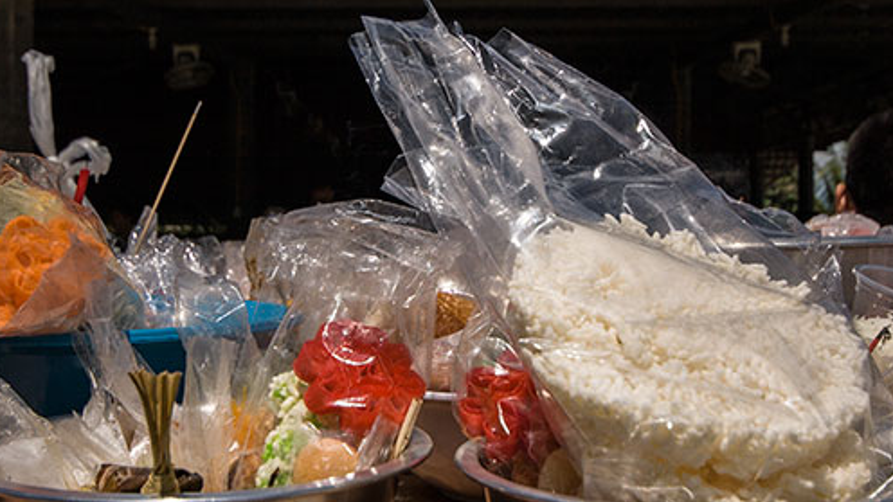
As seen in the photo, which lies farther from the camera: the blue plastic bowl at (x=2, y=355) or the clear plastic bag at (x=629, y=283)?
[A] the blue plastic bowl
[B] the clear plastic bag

[A] the blue plastic bowl

